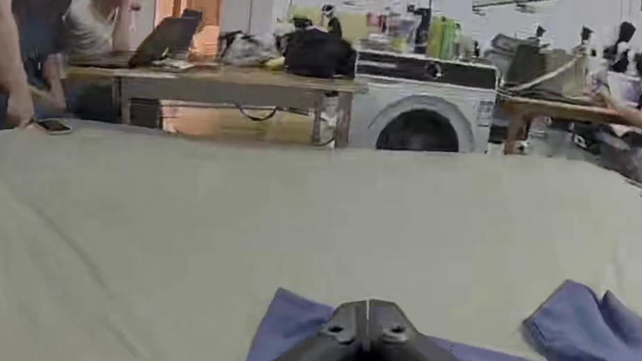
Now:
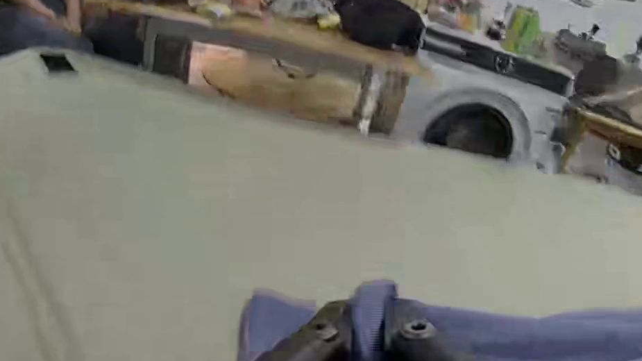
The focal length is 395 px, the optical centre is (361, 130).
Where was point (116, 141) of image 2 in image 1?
[115, 173]
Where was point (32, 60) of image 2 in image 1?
[30, 126]
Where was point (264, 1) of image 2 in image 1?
[218, 55]
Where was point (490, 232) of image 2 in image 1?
[426, 197]
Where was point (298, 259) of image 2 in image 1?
[265, 225]
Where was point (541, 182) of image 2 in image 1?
[480, 161]
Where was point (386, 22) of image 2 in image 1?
[321, 53]
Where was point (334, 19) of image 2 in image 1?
[280, 60]
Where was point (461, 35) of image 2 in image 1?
[392, 52]
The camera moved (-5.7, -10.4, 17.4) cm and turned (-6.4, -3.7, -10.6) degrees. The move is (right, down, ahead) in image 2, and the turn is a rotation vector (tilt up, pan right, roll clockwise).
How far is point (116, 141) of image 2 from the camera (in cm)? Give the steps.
Same point in image 1: (115, 173)
Lens distortion: too large to triangulate
Estimated depth ≈ 57.9 cm
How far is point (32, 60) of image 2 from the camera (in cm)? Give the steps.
Same point in image 1: (30, 126)
Lens distortion: too large to triangulate
Estimated depth ≈ 74.9 cm
